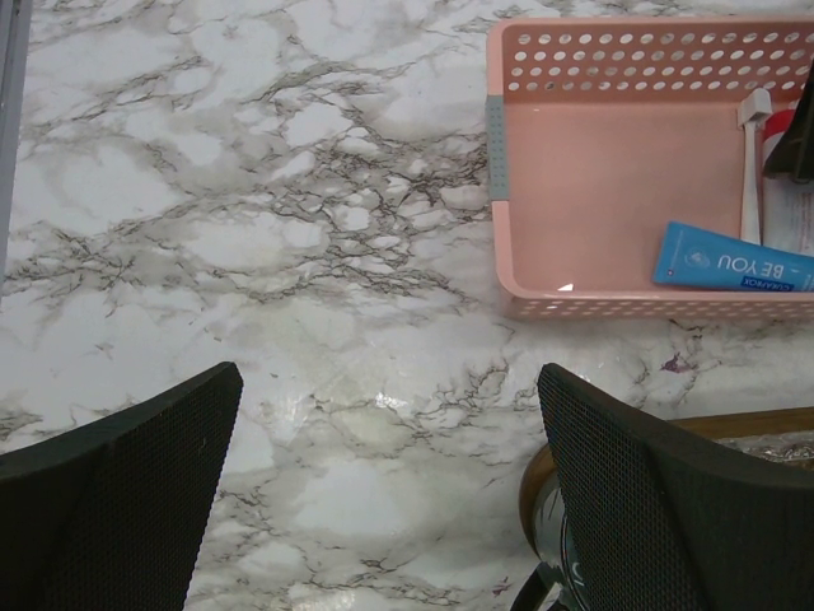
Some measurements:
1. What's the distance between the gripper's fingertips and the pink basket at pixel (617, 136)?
36.4 cm.
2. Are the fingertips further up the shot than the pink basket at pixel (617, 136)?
No.
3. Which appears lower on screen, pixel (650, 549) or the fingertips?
Pixel (650, 549).
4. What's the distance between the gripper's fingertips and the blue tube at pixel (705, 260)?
31.0 cm.
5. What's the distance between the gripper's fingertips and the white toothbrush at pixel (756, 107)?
41.4 cm.
